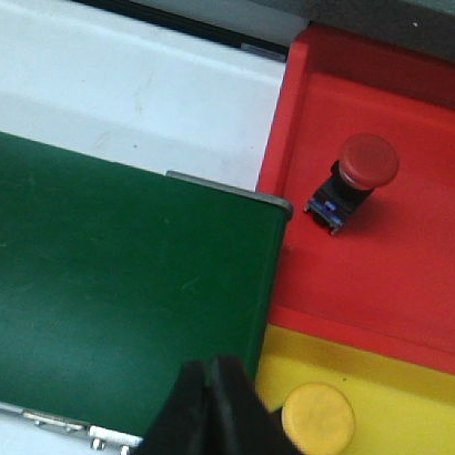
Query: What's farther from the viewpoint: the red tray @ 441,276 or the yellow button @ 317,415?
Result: The red tray
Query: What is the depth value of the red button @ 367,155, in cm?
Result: Around 33.8 centimeters
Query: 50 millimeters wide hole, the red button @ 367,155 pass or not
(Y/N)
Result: Y
